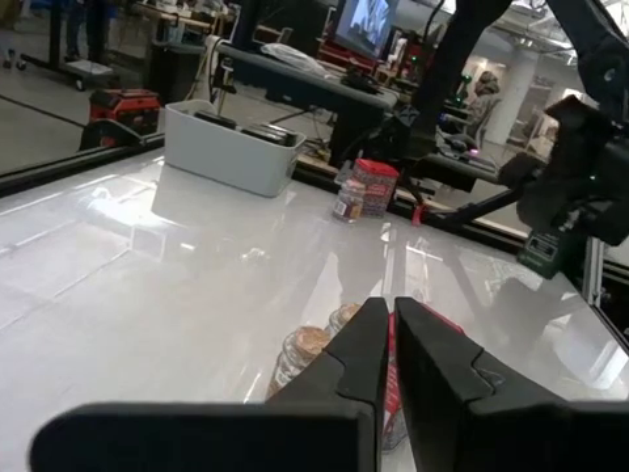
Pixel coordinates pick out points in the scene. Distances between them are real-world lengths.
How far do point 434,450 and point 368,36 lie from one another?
1184 mm

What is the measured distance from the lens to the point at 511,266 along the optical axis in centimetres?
66.3

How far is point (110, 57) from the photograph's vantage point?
156.42 inches

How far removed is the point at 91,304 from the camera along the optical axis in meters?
0.326

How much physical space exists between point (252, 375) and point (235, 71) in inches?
37.35

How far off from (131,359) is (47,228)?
0.184 m

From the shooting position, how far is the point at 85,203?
458mm

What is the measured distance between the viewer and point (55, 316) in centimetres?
30.6

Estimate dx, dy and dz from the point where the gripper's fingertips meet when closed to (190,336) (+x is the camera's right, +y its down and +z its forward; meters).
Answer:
(-0.111, 0.055, 0.217)

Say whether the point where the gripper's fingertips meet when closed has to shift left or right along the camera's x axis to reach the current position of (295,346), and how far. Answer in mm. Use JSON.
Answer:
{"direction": "left", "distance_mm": 31}

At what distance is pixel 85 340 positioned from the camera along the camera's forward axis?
0.294 metres

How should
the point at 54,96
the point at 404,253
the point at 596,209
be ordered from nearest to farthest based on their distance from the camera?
the point at 596,209 → the point at 404,253 → the point at 54,96

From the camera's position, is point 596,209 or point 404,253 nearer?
point 596,209

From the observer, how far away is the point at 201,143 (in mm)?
584

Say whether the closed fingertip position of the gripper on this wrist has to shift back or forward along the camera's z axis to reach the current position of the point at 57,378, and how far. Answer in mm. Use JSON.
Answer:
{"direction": "forward", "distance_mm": 154}

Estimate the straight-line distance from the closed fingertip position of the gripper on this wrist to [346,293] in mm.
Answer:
339

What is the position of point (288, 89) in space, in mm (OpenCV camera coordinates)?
(-58, -347, 1021)

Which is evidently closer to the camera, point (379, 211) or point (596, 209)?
point (596, 209)

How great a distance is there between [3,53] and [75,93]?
34.30 inches

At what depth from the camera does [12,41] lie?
3.943m

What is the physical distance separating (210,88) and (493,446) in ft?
3.911

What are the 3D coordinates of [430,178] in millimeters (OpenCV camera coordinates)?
(289, -141, 1032)

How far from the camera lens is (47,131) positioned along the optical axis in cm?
278.8

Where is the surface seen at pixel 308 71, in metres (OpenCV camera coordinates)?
(-0.011, -0.396, 1.029)

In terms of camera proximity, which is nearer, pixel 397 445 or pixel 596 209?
pixel 397 445

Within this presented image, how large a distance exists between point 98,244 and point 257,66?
2.542ft

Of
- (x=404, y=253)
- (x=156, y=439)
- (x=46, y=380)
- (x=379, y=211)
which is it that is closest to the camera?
(x=156, y=439)
